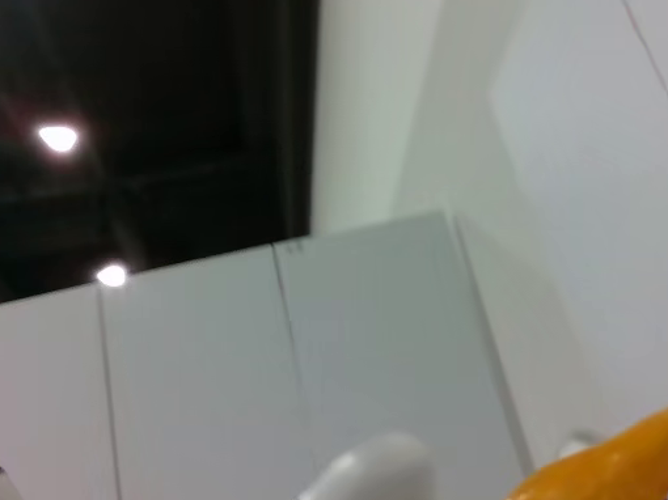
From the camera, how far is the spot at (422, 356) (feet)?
5 feet.
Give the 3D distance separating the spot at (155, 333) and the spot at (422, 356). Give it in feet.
2 feet.
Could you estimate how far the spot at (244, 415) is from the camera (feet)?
5 feet.
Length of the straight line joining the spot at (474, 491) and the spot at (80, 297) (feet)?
3 feet.
